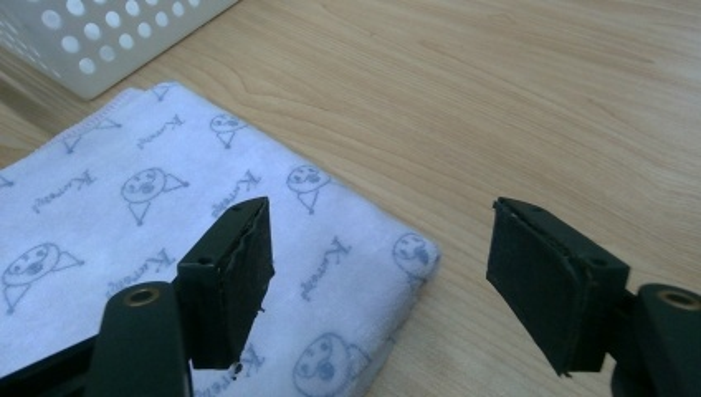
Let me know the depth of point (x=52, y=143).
Close to 17.9 cm.
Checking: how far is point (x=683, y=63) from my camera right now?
I'd estimate 23.2 cm.
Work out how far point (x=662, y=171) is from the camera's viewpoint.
That's 18.8 cm.
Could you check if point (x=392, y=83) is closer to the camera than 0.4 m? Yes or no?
Yes.
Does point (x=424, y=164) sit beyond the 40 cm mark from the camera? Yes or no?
No.
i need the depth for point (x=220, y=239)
It's roughly 7.7 cm from the lens.
